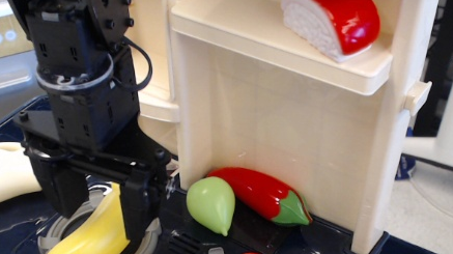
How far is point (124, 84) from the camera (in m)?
0.353
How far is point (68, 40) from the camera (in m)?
0.305
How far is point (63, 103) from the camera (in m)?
0.334
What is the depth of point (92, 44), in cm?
31.4
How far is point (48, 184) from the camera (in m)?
0.385
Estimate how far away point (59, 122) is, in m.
0.346
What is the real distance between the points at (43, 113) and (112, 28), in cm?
8.7
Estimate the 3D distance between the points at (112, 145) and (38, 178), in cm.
6.2
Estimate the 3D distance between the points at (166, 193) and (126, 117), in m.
0.050
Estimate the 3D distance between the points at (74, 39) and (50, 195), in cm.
12.1
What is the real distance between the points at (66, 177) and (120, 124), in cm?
6.0
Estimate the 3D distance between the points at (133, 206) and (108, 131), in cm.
4.6
